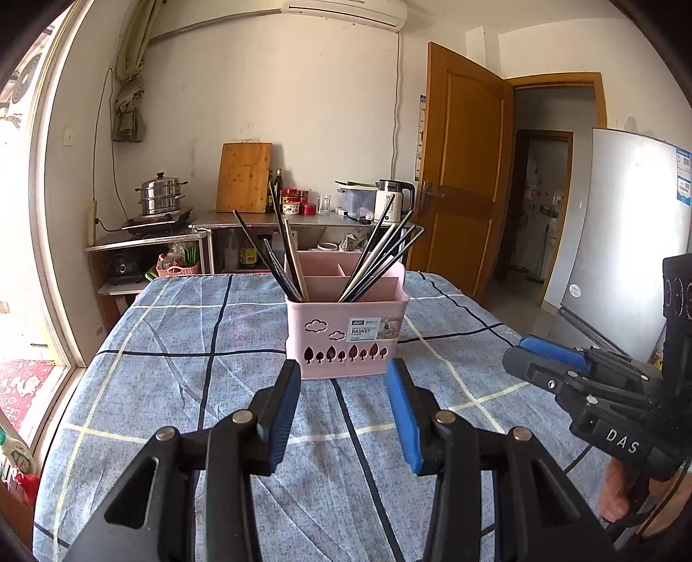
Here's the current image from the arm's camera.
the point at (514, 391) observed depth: 31 centimetres
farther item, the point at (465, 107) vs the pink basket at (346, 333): The point at (465, 107)
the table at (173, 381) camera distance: 28 centimetres
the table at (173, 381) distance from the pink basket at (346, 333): 23 centimetres
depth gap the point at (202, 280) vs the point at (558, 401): 45 centimetres
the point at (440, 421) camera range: 7 centimetres
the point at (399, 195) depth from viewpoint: 128 centimetres
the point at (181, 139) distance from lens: 120 centimetres
